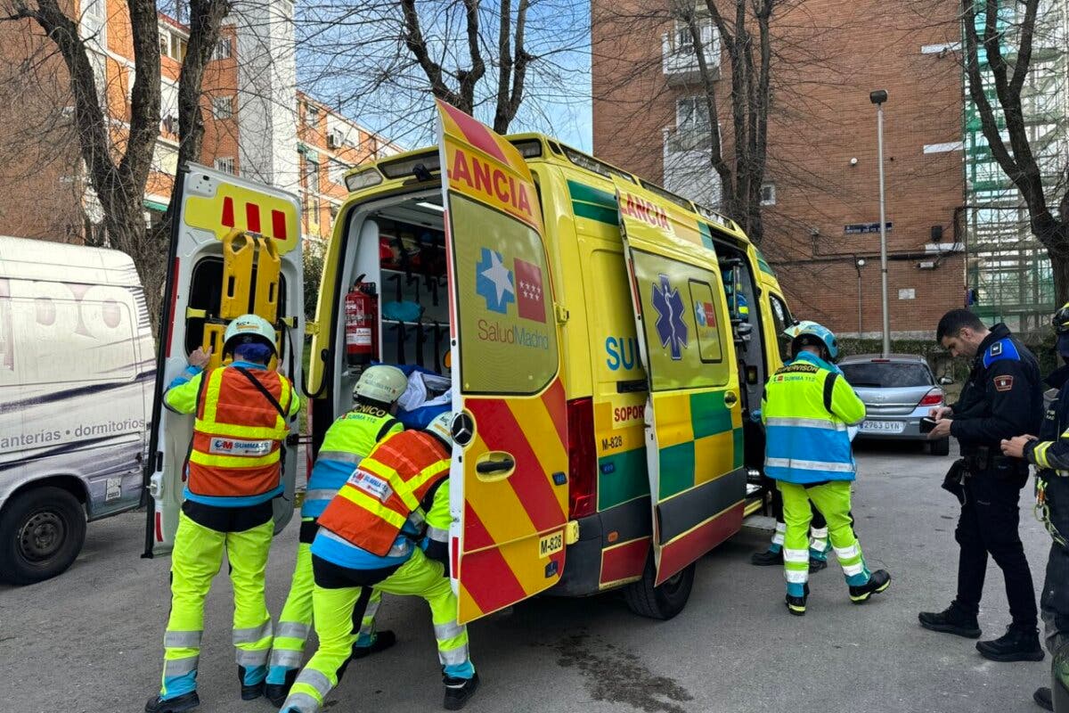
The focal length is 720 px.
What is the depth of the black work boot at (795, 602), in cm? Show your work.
Edge pixels: (803, 585), (803, 615)
True size ≈ 18.1 cm
Size in pixels = 615 - 585 = 30 px
Distance from the camera = focal length × true size / size in pixels = 720 × 18.1 / 30 = 434.4 cm
